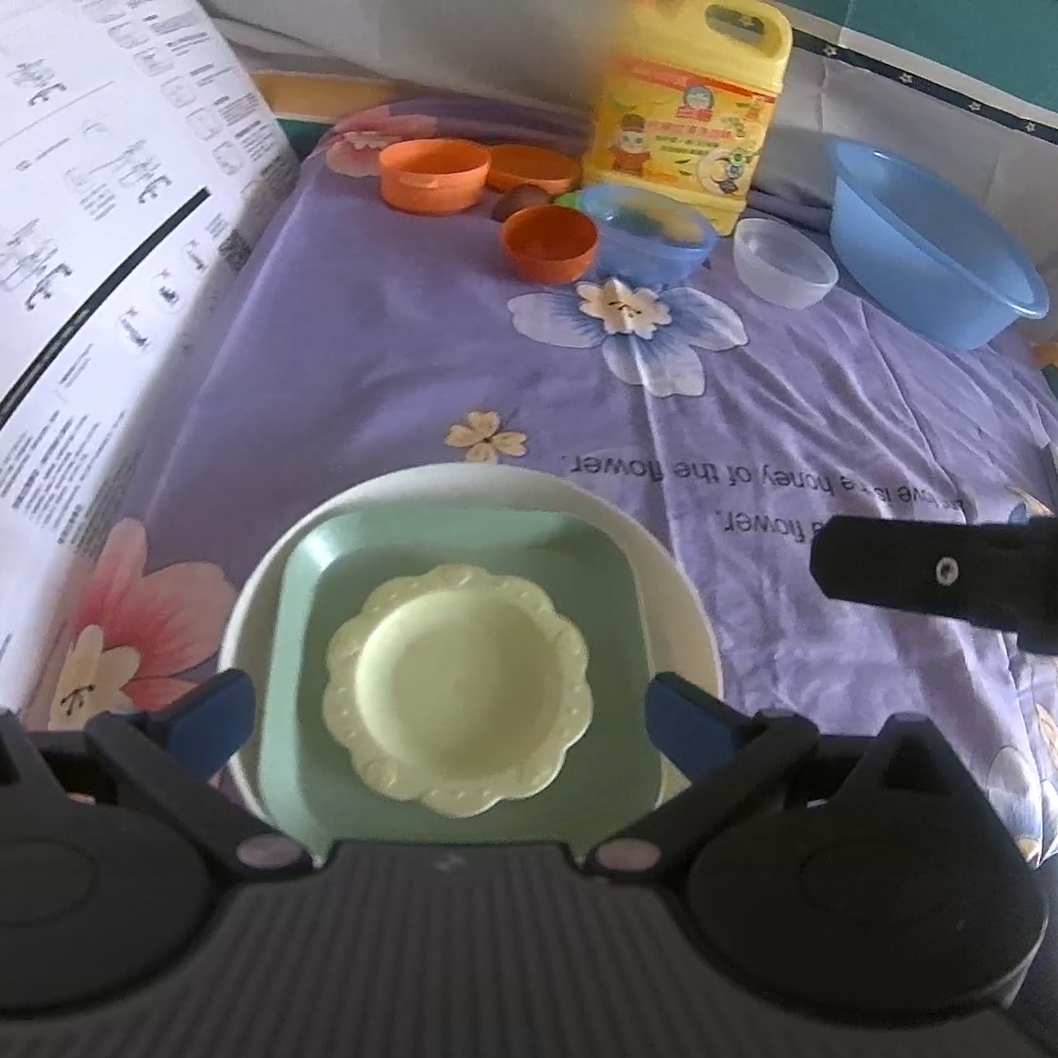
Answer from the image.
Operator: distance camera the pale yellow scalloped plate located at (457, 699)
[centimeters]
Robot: Approximately 22.2 cm.
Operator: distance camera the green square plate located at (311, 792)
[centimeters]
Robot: Approximately 20.1 cm.
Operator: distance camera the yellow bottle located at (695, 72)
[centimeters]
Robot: Approximately 34.6 cm.
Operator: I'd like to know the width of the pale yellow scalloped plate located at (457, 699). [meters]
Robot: Roughly 0.101 m.
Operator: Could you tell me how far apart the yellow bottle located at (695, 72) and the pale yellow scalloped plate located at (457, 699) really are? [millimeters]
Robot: 474 mm
